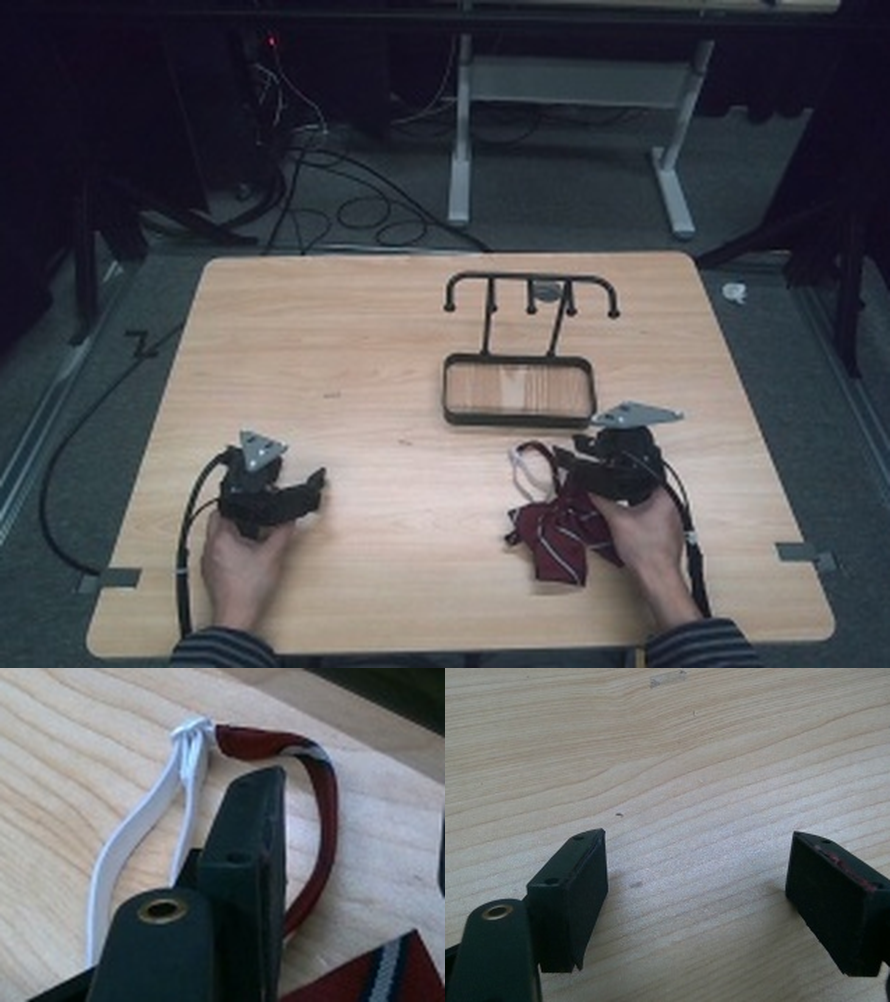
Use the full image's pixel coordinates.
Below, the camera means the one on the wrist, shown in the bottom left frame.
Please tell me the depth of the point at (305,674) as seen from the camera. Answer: 172 mm.
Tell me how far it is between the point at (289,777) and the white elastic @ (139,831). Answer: 42 mm.
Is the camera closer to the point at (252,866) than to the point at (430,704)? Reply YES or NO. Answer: YES.
